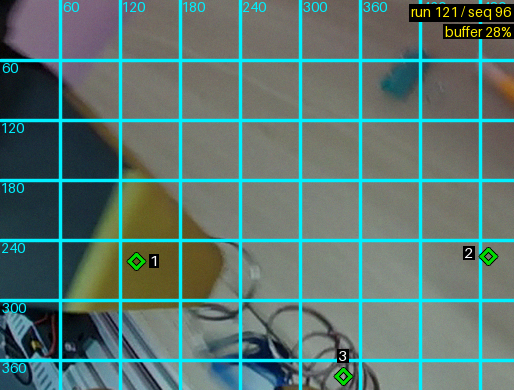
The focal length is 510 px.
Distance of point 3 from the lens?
Approximately 376mm.
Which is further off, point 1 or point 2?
Point 2, I'd say.
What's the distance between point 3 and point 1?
It's about 312mm.
